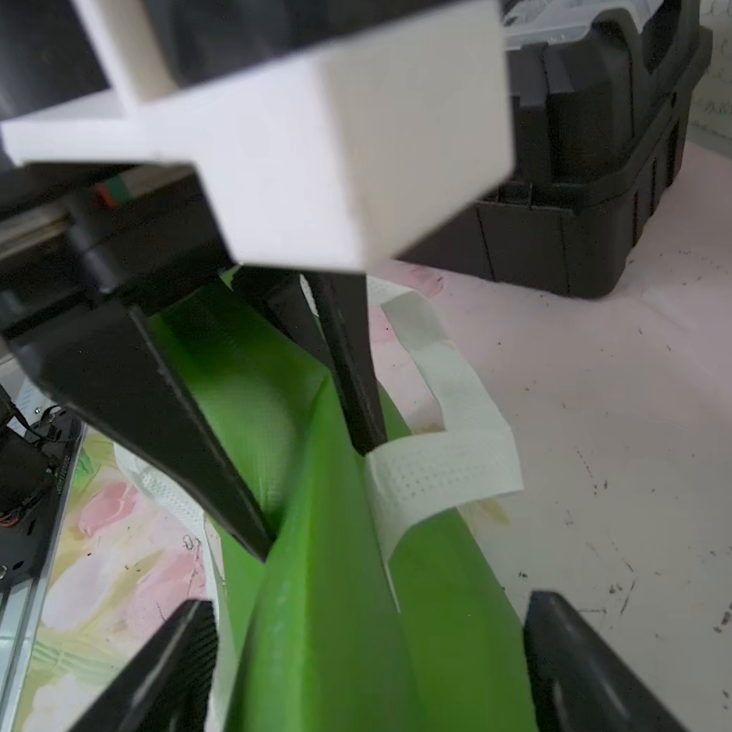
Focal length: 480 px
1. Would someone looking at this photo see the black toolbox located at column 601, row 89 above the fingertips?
yes
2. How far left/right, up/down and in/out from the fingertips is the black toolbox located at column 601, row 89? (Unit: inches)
right 5.4, up 3.5 and forward 9.9
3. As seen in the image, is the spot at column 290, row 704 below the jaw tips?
yes
